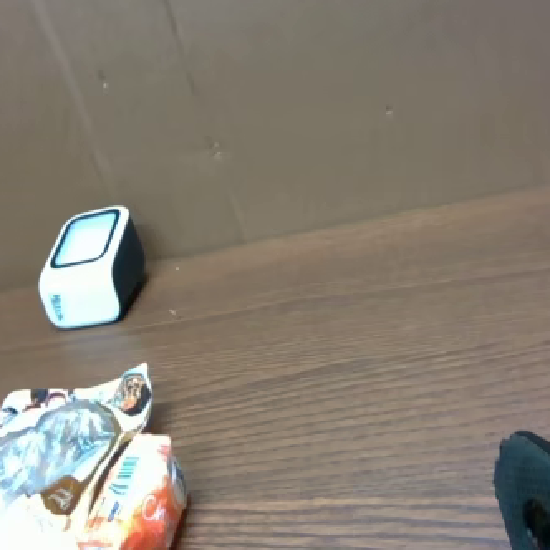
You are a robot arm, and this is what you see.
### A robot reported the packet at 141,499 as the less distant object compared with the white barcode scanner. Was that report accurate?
yes

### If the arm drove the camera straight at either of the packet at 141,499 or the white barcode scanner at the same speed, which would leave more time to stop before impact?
the white barcode scanner

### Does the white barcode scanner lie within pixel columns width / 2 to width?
no

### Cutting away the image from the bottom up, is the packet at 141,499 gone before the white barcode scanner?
yes

